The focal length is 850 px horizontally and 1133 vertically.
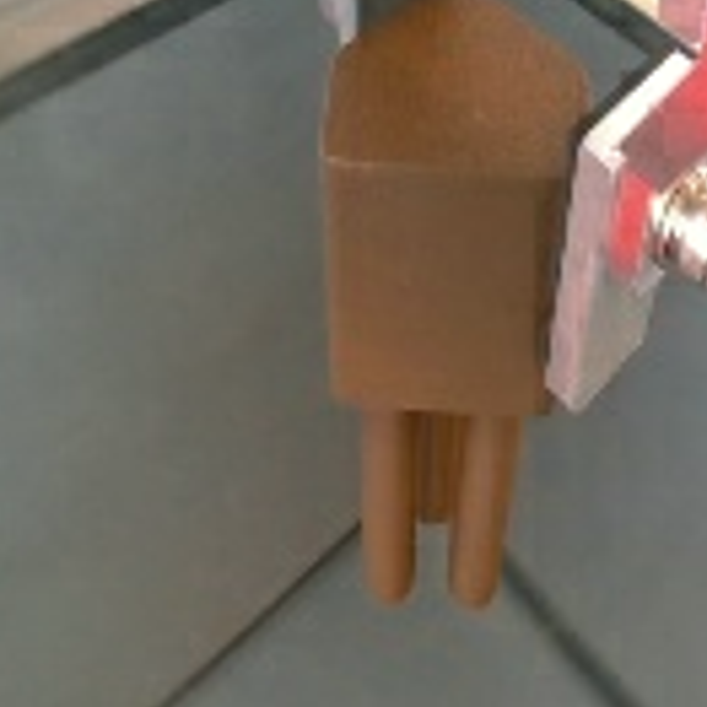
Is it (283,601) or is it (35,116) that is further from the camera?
(283,601)

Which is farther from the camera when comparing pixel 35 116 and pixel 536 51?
pixel 35 116

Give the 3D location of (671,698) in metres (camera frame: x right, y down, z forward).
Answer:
(0.150, 0.122, 0.379)

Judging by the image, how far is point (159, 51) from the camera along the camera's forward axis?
409mm

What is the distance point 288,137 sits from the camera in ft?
1.428

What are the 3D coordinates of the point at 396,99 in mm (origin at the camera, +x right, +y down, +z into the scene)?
(7, -30, 134)

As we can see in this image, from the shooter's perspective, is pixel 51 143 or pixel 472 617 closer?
pixel 51 143

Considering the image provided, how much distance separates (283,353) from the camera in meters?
0.434

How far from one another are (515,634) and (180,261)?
0.217m

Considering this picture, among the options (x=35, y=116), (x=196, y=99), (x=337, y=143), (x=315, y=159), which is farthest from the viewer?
(x=315, y=159)

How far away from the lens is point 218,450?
1.374 ft

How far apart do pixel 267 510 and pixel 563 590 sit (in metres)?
0.153

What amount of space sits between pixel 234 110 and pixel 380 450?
0.915 feet

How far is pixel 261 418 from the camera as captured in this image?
429 mm

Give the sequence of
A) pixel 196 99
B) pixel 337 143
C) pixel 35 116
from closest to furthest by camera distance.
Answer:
pixel 337 143, pixel 35 116, pixel 196 99

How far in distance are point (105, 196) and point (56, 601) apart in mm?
138

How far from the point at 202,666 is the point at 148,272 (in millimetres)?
145

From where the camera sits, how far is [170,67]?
410 mm

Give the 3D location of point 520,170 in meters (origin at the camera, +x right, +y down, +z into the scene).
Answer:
(0.026, -0.021, 0.128)

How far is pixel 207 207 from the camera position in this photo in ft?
1.367

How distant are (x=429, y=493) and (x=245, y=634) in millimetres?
263

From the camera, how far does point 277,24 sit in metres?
0.433

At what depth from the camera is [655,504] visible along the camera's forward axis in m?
0.394
